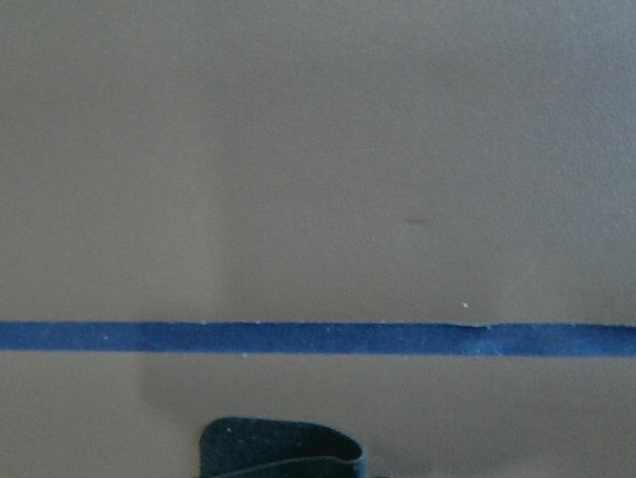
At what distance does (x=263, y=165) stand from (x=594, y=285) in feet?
0.336

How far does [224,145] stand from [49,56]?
6.2 cm

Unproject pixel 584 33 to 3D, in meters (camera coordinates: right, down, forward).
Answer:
(0.073, -0.056, 0.140)

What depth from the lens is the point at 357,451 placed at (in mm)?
163

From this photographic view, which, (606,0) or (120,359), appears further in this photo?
(120,359)

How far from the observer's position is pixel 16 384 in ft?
0.568

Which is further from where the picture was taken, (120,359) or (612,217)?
(120,359)

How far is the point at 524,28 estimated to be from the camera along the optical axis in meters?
0.142

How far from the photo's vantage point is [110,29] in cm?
15.3

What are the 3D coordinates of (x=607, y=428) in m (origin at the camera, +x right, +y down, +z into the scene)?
(0.086, 0.056, 0.154)

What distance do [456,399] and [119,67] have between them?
0.144 metres

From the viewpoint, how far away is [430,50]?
0.475ft

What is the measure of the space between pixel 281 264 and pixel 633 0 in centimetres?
12.2

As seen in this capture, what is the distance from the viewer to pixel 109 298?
165mm

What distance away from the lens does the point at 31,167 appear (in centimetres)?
16.2

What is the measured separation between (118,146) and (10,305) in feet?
0.216

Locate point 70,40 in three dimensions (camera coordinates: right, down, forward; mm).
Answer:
(-76, -61, 155)

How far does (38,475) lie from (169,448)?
51 millimetres

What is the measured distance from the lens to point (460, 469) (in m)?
0.161

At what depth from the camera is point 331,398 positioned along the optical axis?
162 millimetres

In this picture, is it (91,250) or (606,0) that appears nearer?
(606,0)
